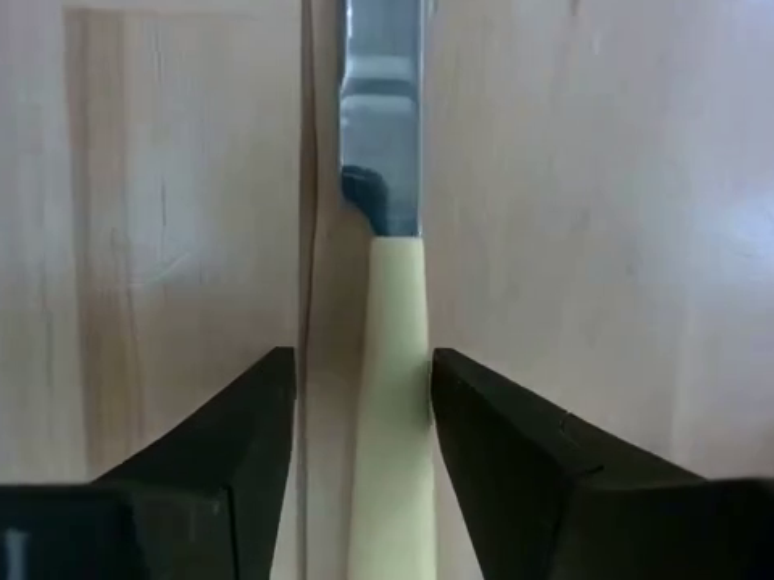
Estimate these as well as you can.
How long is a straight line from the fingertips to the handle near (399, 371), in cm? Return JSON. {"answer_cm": 0.5}
